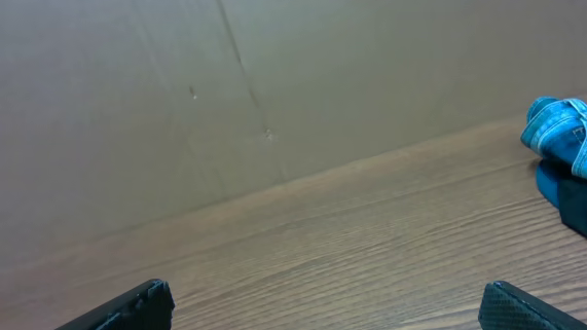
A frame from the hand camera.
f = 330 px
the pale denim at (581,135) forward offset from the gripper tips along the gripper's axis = 24 centimetres
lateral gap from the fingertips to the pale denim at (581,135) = 25 centimetres to the right
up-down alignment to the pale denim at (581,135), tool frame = 3 centimetres down
